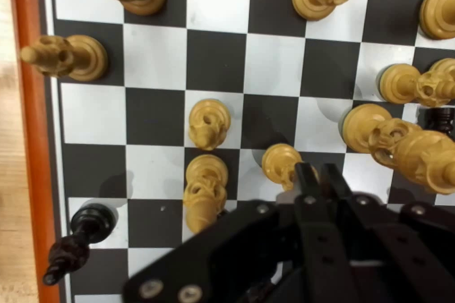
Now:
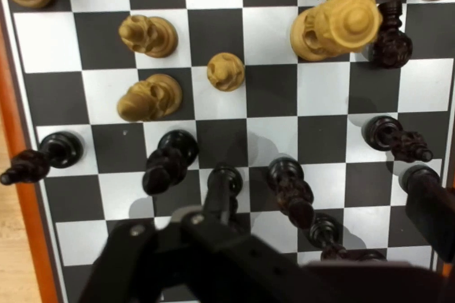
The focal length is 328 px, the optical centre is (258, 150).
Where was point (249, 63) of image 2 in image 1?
[299, 149]
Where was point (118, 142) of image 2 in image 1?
[155, 217]
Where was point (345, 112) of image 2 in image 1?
[385, 202]
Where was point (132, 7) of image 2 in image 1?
[188, 87]
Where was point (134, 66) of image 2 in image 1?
[181, 143]
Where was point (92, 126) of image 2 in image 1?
[129, 200]
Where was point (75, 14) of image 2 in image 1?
[127, 88]
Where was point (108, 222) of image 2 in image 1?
hidden
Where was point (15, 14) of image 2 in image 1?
[63, 85]
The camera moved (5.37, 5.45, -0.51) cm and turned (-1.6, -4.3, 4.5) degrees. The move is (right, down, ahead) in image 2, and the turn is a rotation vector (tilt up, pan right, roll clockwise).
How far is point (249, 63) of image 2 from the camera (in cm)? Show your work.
Same point in image 1: (299, 149)
Lens distortion: small
Without the rotation = (299, 149) rotated by (1.6, 4.3, -4.5) degrees = (324, 136)
Parallax in x = 324 − 249 = 75 px
Pixels from centre = 324 − 258 = 66 px
Depth = (focal length × move right − pixels from centre × move ahead) / parallax = (328 × 5.37 − 66 × (-0.51)) / 75 = (1761.36 − (-33.66)) / 75 = 1795.02 / 75 = 23.9 cm
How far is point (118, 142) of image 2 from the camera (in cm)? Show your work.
Same point in image 1: (155, 217)
Lens distortion: small
Without the rotation = (155, 217) rotated by (1.6, 4.3, -4.5) degrees = (187, 213)
Parallax in y = 213 − 142 = 71 px
Pixels from centre = 213 − 150 = 63 px
Depth = (focal length × move down − pixels from centre × move ahead) / parallax = (328 × 5.45 − 63 × (-0.51)) / 71 = (1787.6 − (-32.13)) / 71 = 1819.73 / 71 = 25.6 cm
